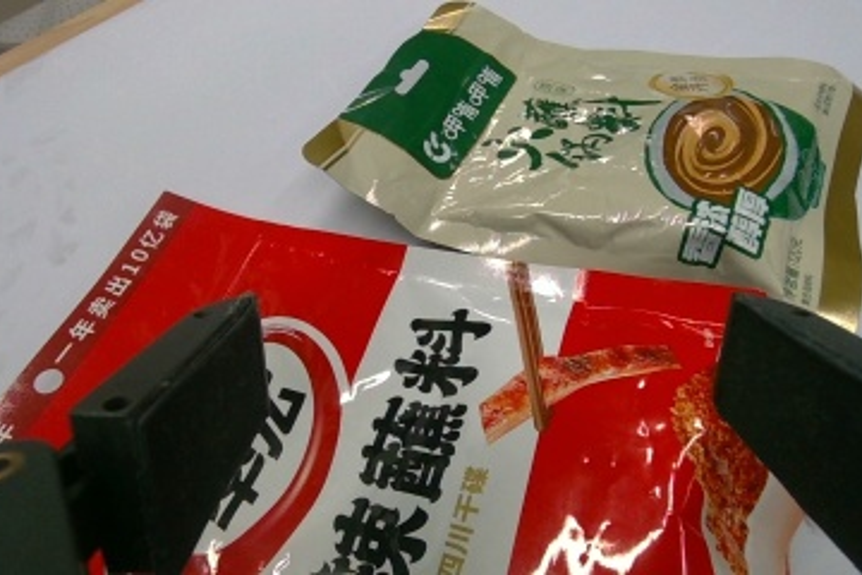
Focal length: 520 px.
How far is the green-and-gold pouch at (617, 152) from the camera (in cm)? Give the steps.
Physical span ≈ 17.5 cm
Opposite edges: (354, 99), (854, 200)
Span in the image = √((854 − 354)² + (200 − 99)²) = 510 px
Depth = focal length × physical span / span in the image = 520 × 17.5 / 510 = 17.8 cm
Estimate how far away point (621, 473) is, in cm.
11.7
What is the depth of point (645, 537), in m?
0.109
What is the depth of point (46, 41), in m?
0.327
